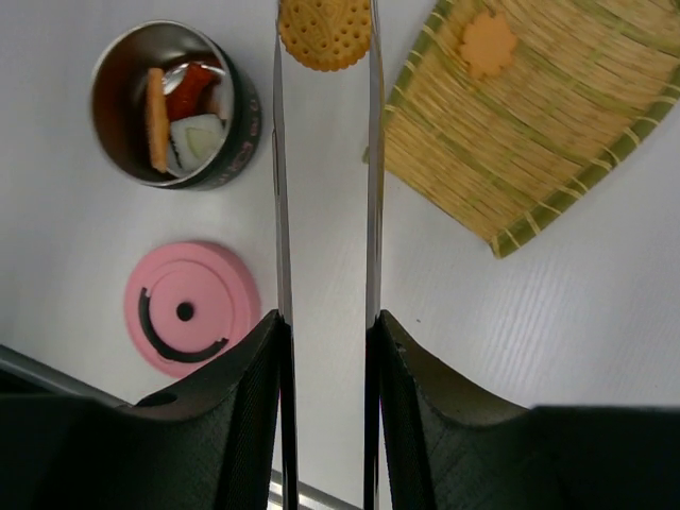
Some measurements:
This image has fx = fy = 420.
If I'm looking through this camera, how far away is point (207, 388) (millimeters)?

79 millimeters

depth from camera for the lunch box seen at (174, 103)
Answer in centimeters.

33.6 centimeters

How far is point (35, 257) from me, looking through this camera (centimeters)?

40.4 centimeters

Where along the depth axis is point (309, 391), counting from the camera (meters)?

0.362 meters

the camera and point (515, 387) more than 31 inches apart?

No

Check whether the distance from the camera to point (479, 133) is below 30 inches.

Yes

